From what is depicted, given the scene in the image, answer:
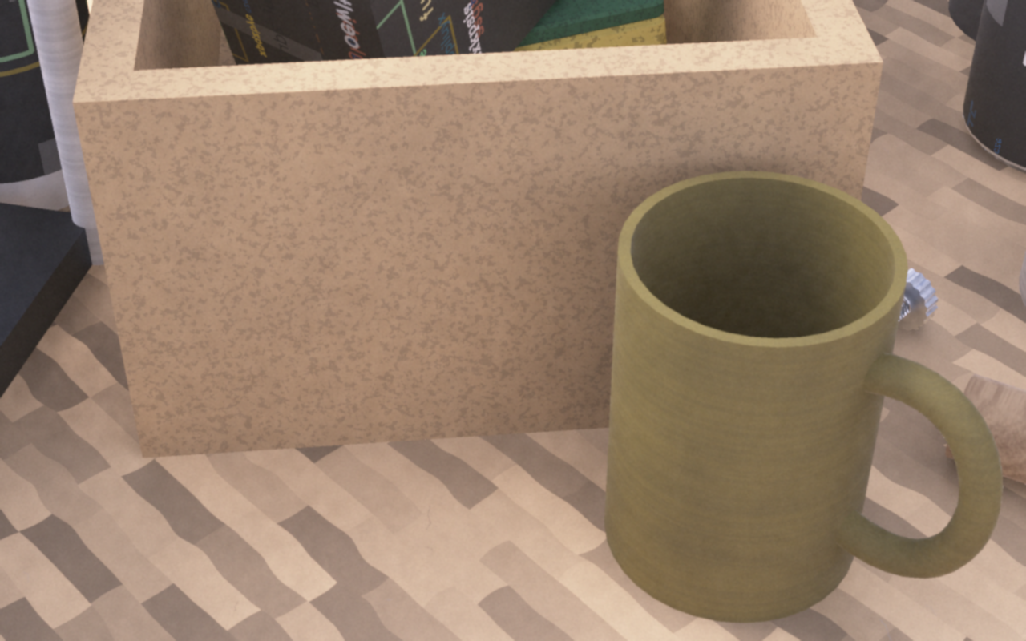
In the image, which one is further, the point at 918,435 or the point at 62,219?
the point at 62,219

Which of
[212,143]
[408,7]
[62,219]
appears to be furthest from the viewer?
[62,219]

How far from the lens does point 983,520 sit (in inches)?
15.46

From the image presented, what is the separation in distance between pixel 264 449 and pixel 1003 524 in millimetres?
209

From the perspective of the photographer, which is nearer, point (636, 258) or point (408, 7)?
point (636, 258)

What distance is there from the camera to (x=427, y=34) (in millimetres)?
480

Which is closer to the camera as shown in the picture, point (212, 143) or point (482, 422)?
point (212, 143)

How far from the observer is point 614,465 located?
437 mm

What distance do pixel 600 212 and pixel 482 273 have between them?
0.119 ft

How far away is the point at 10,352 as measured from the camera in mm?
506

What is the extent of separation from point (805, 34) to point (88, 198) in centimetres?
23.4

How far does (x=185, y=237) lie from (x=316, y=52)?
8.2cm

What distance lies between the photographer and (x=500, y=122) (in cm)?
42.2

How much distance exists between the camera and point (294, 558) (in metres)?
0.454

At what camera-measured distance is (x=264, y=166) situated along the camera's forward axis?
424mm

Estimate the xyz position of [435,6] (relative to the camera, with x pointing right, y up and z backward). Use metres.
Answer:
(-0.022, 0.089, -0.477)

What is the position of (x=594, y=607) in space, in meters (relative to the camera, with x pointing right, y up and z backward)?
(0.021, -0.075, -0.441)

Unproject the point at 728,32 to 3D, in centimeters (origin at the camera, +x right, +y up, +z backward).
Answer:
(6.9, 9.2, -54.0)

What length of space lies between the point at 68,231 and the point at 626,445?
0.217 metres

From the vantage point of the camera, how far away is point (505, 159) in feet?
1.409

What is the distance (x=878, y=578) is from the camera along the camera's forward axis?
0.449 meters

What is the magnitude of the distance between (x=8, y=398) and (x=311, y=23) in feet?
0.476

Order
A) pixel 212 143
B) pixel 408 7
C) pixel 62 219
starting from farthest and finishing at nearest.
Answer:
1. pixel 62 219
2. pixel 408 7
3. pixel 212 143
